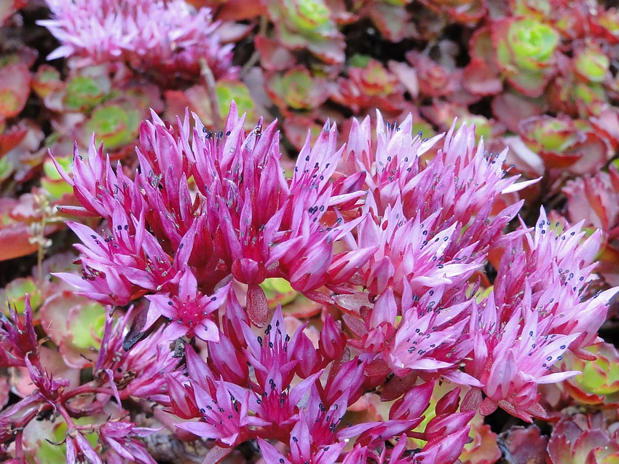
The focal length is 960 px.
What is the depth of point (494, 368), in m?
0.131
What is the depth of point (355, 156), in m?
0.151
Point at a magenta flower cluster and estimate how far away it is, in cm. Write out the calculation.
Location: (367, 292)
Opposite edges: (69, 210), (572, 374)
Apparent span = sqrt((572 - 69)^2 + (374 - 210)^2) = 529 px
Actual span ≈ 7.4 cm
Distance = focal length * actual span / apparent span = 960 * 7.4 / 529 = 13.4 cm
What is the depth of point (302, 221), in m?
0.130
